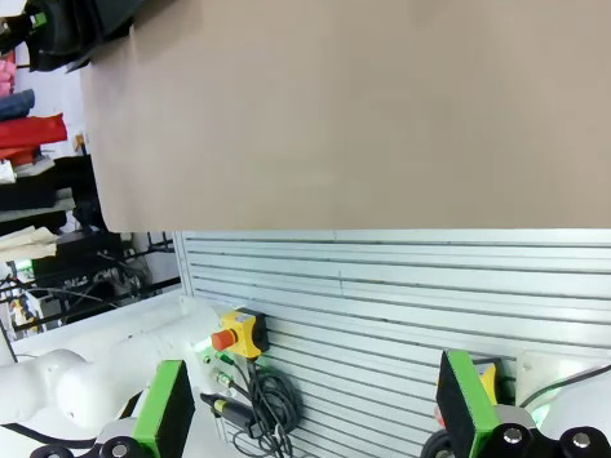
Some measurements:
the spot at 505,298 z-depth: 541 mm
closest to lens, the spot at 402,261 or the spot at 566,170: the spot at 566,170
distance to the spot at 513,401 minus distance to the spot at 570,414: 106 mm
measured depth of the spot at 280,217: 593 mm
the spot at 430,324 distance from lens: 632 mm
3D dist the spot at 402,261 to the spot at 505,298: 159 mm
